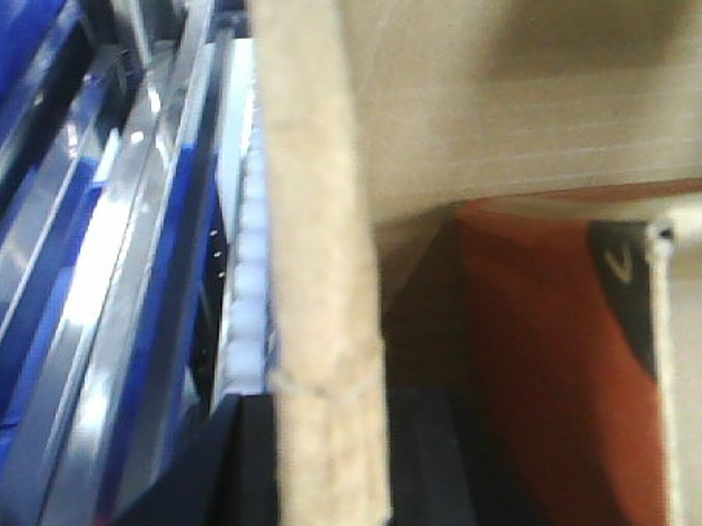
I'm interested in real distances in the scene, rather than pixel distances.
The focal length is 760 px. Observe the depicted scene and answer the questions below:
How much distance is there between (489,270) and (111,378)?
0.328 metres

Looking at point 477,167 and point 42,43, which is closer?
point 477,167

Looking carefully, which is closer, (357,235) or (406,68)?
(357,235)

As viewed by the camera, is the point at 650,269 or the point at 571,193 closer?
the point at 650,269

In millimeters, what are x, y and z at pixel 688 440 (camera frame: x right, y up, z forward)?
(110, -58, 257)

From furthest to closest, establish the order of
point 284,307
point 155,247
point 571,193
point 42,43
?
point 42,43, point 155,247, point 571,193, point 284,307

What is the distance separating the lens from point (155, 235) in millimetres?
559

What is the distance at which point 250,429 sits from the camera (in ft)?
0.324

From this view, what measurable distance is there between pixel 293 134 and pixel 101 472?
40.5cm

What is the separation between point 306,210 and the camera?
0.236 feet

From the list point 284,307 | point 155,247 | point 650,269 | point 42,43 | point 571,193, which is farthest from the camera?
point 42,43

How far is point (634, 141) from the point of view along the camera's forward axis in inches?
10.36

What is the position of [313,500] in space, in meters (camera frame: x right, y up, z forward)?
(-0.003, -0.022, 0.072)

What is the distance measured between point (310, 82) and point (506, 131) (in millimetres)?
201

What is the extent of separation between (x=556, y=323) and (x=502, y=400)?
67 mm

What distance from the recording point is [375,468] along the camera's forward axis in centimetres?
7.5

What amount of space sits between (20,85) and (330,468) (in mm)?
716

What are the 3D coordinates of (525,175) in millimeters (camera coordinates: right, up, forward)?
(60, 30, 262)

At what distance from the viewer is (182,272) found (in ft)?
1.859

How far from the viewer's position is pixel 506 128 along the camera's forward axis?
0.857 feet

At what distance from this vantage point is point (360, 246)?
0.073 m

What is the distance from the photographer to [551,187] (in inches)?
10.31

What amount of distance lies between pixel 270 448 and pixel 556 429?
86 mm
